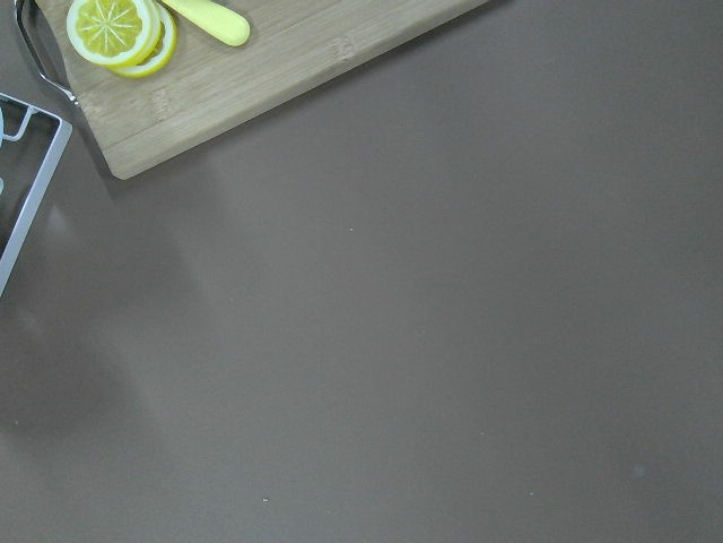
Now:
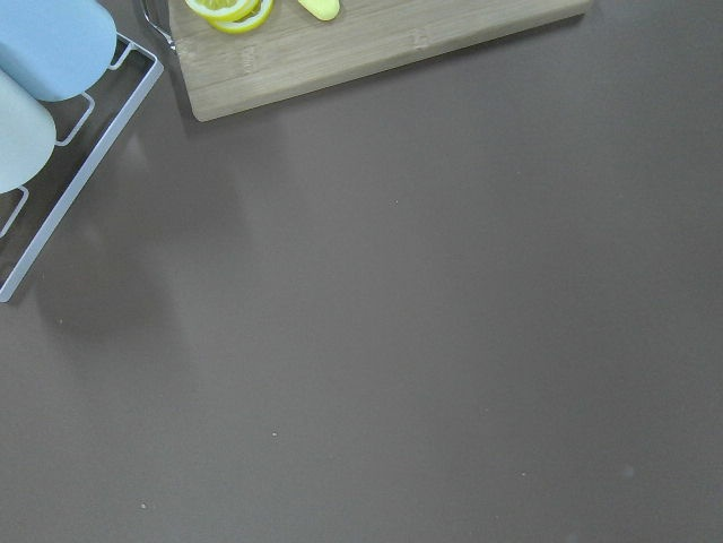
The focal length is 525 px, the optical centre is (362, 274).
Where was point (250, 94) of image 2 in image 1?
[170, 142]
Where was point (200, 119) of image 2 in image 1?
[122, 177]
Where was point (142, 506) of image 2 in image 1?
out of view
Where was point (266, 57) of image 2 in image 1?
[179, 97]
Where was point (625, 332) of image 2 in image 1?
[613, 326]
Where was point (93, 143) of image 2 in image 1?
[11, 223]
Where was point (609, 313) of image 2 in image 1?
[594, 309]
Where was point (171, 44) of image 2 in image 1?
[73, 100]
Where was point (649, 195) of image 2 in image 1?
[616, 175]
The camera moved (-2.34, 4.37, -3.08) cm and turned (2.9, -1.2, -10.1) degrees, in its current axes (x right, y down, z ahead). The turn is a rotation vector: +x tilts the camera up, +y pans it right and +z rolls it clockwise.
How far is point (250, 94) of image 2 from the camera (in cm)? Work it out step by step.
Same point in image 1: (170, 142)
Lens distortion: small
Without the rotation = (170, 142) rotated by (-2.9, 1.2, 10.1) degrees = (208, 141)
Shift in y = 141 - 94 = 47 px
Pixels from centre = 141 - 274 = -133 px
Depth = (focal length * move down - pixels from centre * move ahead) / shift = (525 * 4.37 - (-133) * (-3.08)) / 47 = (2294.25 - 409.64) / 47 = 1884.61 / 47 = 40.1 cm
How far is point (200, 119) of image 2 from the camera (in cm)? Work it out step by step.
Same point in image 1: (122, 177)
Lens distortion: small
Without the rotation = (122, 177) rotated by (-2.9, 1.2, 10.1) degrees = (155, 166)
Shift in y = 166 - 119 = 47 px
Pixels from centre = 166 - 274 = -108 px
Depth = (focal length * move down - pixels from centre * move ahead) / shift = (525 * 4.37 - (-108) * (-3.08)) / 47 = (2294.25 - 332.64) / 47 = 1961.61 / 47 = 41.7 cm
